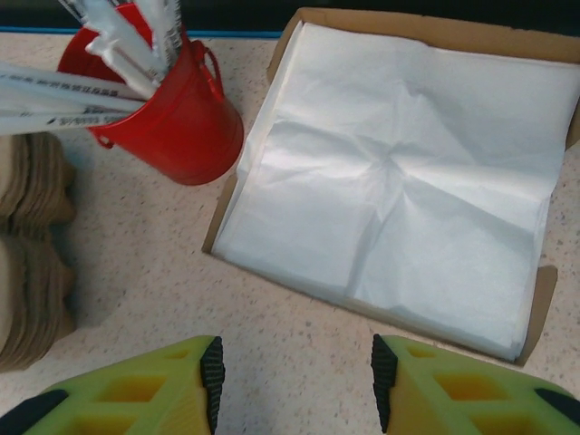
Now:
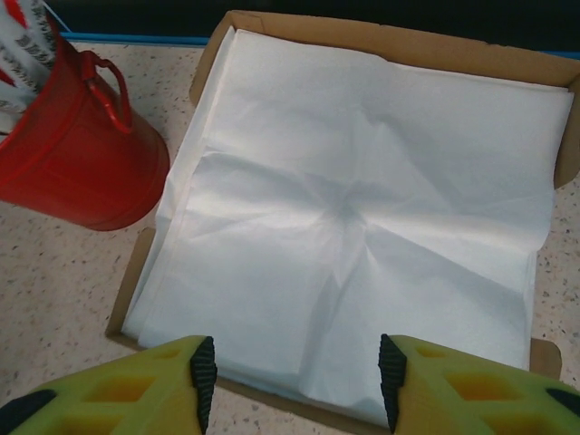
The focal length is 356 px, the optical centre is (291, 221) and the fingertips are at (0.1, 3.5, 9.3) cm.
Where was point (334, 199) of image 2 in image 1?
[379, 155]
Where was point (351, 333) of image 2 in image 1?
[388, 256]
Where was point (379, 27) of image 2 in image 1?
[421, 18]
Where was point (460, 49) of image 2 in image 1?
[489, 34]
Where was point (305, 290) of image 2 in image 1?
[354, 224]
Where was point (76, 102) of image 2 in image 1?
[190, 78]
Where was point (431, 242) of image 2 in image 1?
[458, 190]
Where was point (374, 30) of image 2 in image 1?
[417, 20]
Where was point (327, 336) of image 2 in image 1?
[370, 256]
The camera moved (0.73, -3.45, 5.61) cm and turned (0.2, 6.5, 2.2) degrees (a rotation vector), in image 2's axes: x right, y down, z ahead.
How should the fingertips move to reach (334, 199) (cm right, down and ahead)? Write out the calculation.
In image 1: (379, 155)
Lens distortion: small
Corrected for the turn = (379, 155) rotated by (-0.2, -6.5, -2.2) degrees = (335, 155)
Disparity in y = 155 - 199 = -44 px
Pixels from centre = 155 - 221 = -66 px
Depth = (focal length * move down - pixels from centre * move ahead) / disparity = (356 * (-3.45) - (-66) * 5.61) / (-44) = (-1228.2 - (-370.26)) / (-44) = -857.94 / (-44) = 19.5 cm
Right of the camera = (x - centre x) * depth / focal length = (334 - 291) * 19.5 / 356 = 2.4 cm
Down from the camera = (y - centre y) * depth / focal length = (199 - 221) * 19.5 / 356 = -1.2 cm
Offset = (right, down, depth) - fingertips = (2.4, -1.2, 19.5) - (0.1, 3.5, 9.3) = (2.3, -4.7, 10.2) cm
Would closing now pinch that exact spot? no
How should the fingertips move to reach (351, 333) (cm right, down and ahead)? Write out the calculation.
In image 1: (388, 256)
Lens distortion: small
Corrected for the turn = (388, 256) rotated by (-0.2, -6.5, -2.2) degrees = (347, 254)
Disparity in y = 254 - 333 = -79 px
Pixels from centre = 254 - 221 = 33 px
Depth = (focal length * move down - pixels from centre * move ahead) / disparity = (356 * (-3.45) - 33 * 5.61) / (-79) = (-1228.2 - 185.13) / (-79) = -1413.33 / (-79) = 17.9 cm
Right of the camera = (x - centre x) * depth / focal length = (351 - 291) * 17.9 / 356 = 3.0 cm
Down from the camera = (y - centre y) * depth / focal length = (333 - 221) * 17.9 / 356 = 5.6 cm
Offset = (right, down, depth) - fingertips = (3.0, 5.6, 17.9) - (0.1, 3.5, 9.3) = (2.9, 2.1, 8.6) cm
Would closing now pinch that exact spot? no
